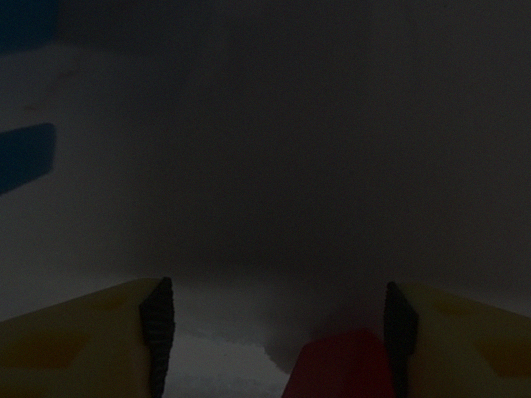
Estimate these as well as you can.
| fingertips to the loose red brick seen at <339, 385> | Right: 0.011 meters / down: 0.010 meters / back: 0.010 meters |
